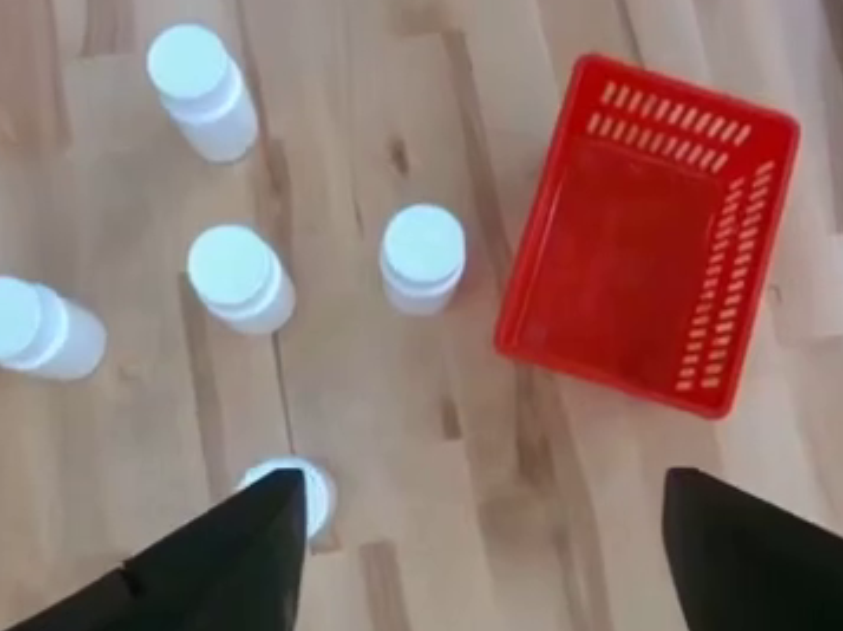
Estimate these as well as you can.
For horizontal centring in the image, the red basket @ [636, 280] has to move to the left.
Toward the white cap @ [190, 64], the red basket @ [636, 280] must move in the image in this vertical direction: up.
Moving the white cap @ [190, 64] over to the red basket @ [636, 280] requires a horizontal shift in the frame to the right.
